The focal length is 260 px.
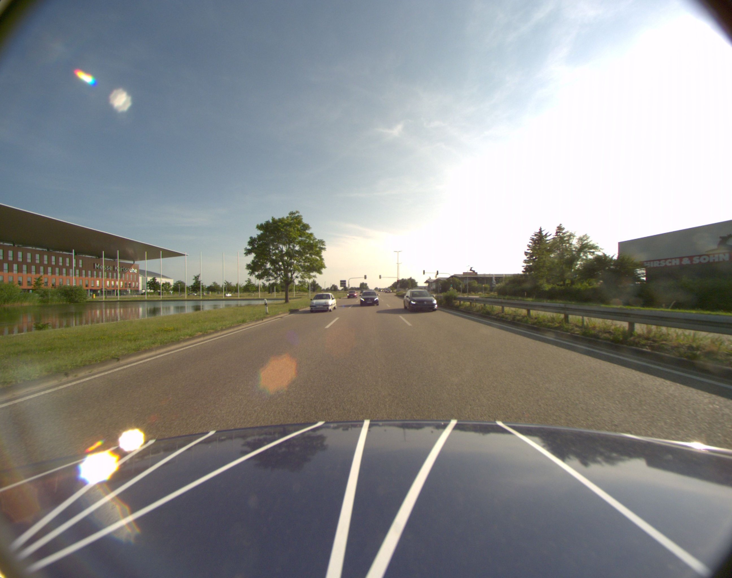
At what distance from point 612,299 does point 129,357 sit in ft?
140

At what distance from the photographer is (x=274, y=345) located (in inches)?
323

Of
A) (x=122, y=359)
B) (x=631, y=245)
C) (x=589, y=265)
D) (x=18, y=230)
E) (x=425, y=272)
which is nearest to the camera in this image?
(x=122, y=359)

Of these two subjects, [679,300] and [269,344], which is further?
[679,300]

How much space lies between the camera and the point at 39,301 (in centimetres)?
5000

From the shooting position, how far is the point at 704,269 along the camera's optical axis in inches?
1176

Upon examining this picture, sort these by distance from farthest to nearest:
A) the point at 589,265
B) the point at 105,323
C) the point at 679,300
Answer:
the point at 589,265
the point at 679,300
the point at 105,323

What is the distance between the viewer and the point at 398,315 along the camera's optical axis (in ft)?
51.8

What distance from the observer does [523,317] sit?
10853 mm

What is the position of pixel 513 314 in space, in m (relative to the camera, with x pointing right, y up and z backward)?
(6.23, -0.95, -10.99)

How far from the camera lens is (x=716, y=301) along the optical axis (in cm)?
2162

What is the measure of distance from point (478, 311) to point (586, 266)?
93.9 feet

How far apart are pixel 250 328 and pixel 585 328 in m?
12.7

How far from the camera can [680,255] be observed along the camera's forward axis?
32116 millimetres

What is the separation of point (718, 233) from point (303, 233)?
1906 inches

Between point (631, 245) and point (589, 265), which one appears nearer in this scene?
point (589, 265)

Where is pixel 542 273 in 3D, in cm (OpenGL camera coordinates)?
(2857, 292, -4193)

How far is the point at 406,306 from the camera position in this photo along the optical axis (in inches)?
742

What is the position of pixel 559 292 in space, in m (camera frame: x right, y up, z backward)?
(30.01, -0.10, -40.20)

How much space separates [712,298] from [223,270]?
80.7 m

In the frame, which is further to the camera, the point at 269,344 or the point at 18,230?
the point at 18,230

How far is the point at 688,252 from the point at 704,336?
42.8 metres

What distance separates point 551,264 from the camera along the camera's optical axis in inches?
1526
